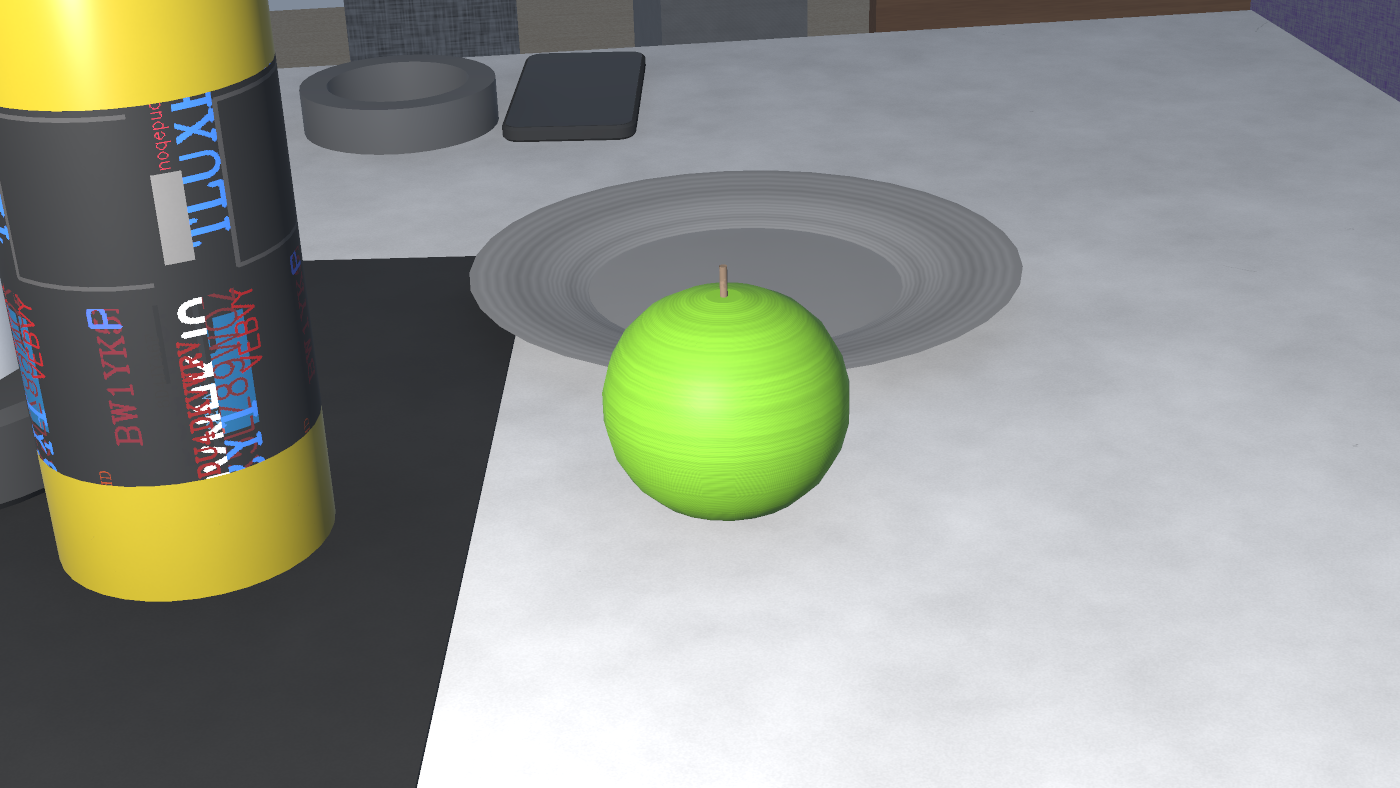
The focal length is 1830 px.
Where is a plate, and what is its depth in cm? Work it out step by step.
Location: (768, 235)
Edges: (472, 266), (1021, 271)
Size in the image = √((1021 - 472)² + (271 - 266)²) = 549 px
Real size ≈ 22.6 cm
Distance = focal length × real size / size in the image = 1830 × 22.6 / 549 = 75.3 cm
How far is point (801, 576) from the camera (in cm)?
56.6
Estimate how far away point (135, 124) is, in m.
0.50
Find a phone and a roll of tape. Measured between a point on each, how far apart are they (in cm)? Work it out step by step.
Phone: pixel (576, 97), depth ≈ 100.3 cm
Roll of tape: pixel (399, 118), depth ≈ 94.1 cm
Gap in the image plane ≈ 8.9 cm
Depth gap = 100.3 - 94.1 = 6.2 cm
Total distance = √(gap in the image plane² + depth gap²) = √(8.9² + 6.2²) = 10.8 cm
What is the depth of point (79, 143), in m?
0.50
